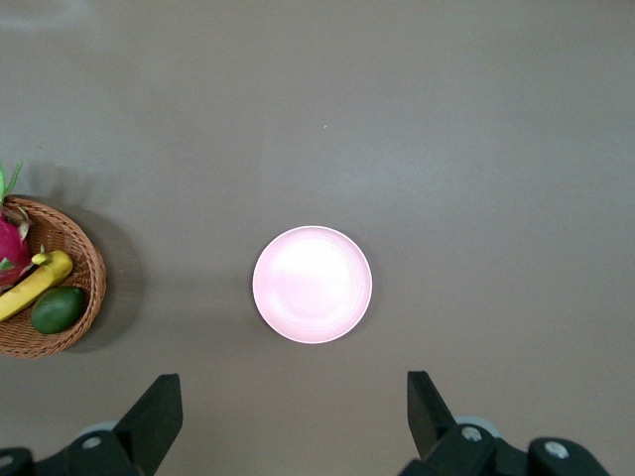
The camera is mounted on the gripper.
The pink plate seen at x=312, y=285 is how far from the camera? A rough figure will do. 65cm
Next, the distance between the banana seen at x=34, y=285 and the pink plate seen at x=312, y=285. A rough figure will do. 44cm
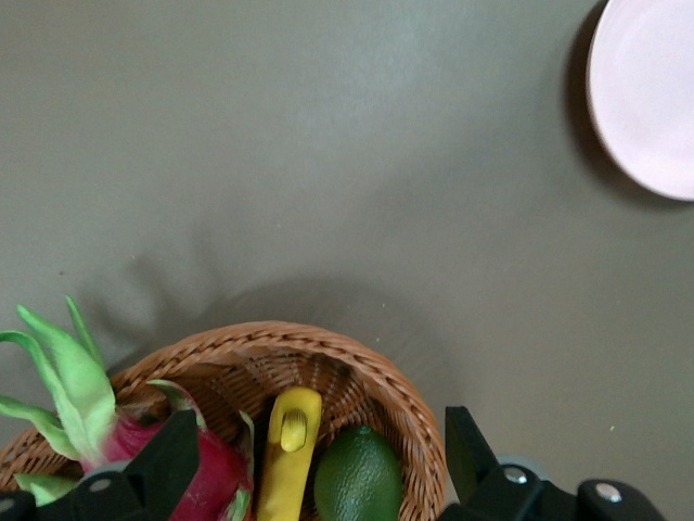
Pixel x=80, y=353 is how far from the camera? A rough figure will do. 21cm
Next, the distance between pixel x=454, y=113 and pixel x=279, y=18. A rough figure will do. 15cm
